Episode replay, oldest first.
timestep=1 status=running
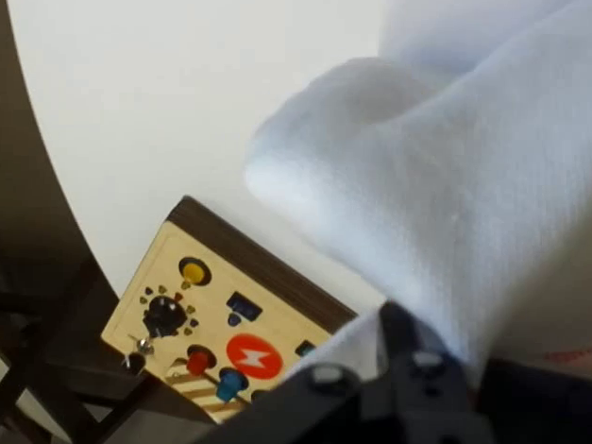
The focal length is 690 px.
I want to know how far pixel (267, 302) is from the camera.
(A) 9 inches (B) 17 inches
(B) 17 inches
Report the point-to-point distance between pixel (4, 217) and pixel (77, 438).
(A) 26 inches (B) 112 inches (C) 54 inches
(A) 26 inches
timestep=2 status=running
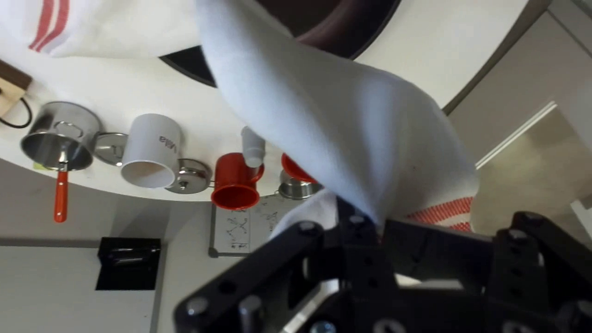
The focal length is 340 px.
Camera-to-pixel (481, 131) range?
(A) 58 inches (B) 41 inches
(A) 58 inches
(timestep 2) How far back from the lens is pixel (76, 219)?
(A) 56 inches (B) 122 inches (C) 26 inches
(A) 56 inches
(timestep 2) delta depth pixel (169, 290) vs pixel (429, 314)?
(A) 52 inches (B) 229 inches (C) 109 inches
(A) 52 inches
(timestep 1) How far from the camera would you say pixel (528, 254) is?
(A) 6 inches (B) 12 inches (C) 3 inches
(A) 6 inches
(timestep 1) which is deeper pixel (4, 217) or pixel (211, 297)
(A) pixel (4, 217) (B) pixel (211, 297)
(A) pixel (4, 217)
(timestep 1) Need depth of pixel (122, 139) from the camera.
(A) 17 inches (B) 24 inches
(A) 17 inches
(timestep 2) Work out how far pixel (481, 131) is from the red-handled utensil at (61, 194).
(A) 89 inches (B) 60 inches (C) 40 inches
(B) 60 inches
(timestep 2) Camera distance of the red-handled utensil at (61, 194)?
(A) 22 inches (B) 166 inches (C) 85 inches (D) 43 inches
(A) 22 inches
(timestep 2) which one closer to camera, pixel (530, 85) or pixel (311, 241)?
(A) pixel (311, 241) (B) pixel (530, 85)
(A) pixel (311, 241)
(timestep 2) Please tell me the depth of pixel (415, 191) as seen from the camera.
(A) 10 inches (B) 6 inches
(B) 6 inches
